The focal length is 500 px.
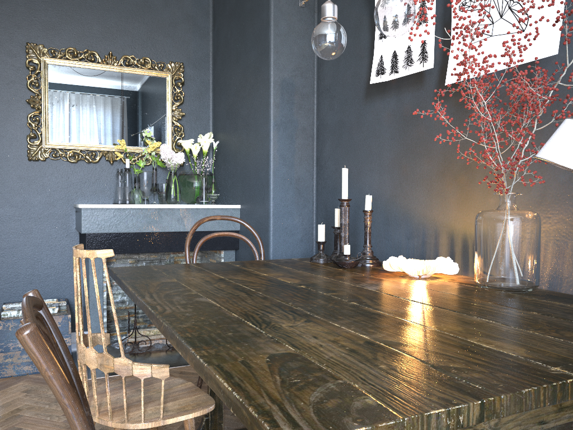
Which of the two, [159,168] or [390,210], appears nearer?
[390,210]

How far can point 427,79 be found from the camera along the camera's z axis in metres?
2.12

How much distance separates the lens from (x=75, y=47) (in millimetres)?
3398

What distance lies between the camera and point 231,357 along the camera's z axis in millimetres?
812

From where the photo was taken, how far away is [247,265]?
2029 millimetres

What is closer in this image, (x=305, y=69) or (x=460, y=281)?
(x=460, y=281)

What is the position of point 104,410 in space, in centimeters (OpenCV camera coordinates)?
(-53, 54, 144)

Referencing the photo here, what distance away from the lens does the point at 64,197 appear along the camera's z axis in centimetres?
340

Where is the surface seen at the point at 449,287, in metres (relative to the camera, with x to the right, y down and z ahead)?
(0.50, 0.20, 1.51)

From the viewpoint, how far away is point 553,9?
1.49 meters

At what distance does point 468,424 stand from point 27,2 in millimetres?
3685

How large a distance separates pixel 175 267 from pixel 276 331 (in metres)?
1.07

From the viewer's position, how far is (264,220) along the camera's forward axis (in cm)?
295

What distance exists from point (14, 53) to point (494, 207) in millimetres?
3093

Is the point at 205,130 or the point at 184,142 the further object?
the point at 205,130

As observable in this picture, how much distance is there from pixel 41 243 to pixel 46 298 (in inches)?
14.8

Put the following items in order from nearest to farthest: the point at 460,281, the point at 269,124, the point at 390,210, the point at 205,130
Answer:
the point at 460,281 < the point at 390,210 < the point at 269,124 < the point at 205,130

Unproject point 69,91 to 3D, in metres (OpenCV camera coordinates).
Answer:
(-1.48, -0.89, 3.37)

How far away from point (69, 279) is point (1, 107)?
1214mm

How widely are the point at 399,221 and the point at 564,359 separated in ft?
4.94

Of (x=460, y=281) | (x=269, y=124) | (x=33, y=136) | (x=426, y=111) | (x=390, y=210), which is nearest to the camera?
(x=460, y=281)

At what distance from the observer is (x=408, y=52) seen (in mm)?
2082

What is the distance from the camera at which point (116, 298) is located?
353cm
